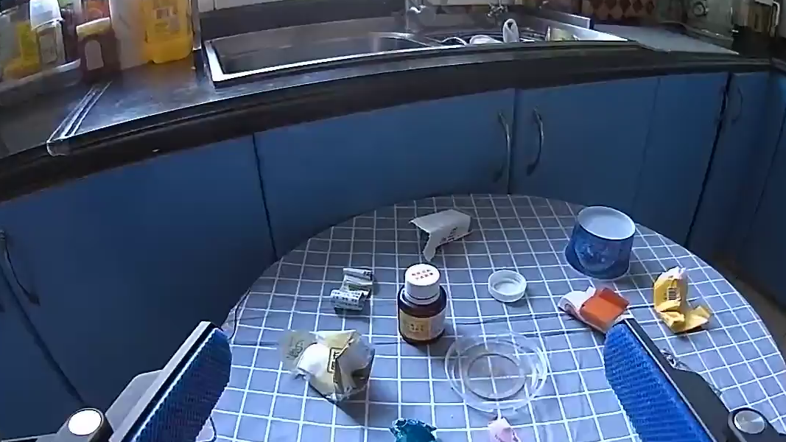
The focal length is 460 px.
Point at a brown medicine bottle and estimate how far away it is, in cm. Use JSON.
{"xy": [422, 306], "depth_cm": 38.1}
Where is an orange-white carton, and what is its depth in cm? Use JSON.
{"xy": [594, 306], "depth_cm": 39.9}
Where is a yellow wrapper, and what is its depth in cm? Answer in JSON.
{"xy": [675, 300], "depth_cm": 41.6}
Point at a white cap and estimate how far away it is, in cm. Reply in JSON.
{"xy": [507, 283], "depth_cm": 46.9}
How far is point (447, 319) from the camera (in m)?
0.430
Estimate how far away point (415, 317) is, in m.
0.383
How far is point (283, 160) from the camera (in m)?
0.518
